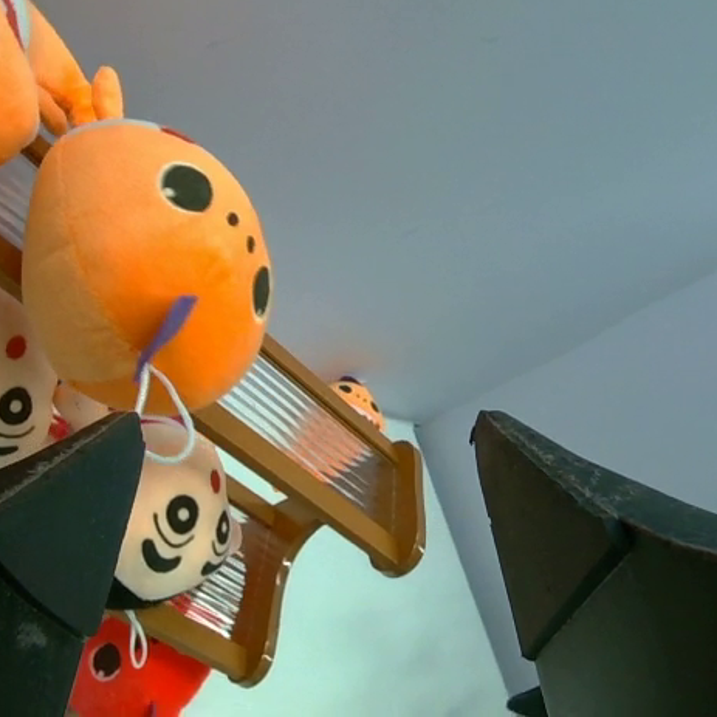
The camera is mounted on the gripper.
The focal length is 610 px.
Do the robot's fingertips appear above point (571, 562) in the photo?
Yes.
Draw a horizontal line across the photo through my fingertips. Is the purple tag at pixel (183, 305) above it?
Yes.
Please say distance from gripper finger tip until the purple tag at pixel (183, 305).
I estimate 7.9 centimeters.
